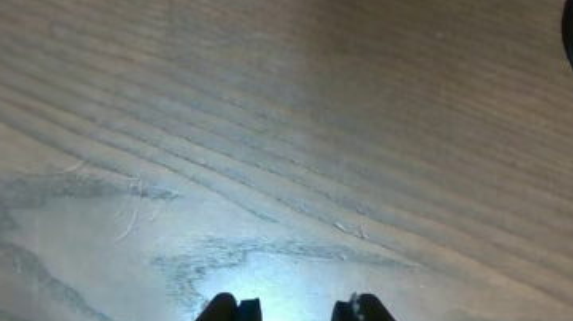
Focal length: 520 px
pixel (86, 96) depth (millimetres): 218
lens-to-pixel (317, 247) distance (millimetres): 226
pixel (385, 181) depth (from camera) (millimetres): 222
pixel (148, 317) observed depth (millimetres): 232
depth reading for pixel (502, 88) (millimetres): 215
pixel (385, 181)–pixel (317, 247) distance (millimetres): 41
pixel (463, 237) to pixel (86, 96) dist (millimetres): 172
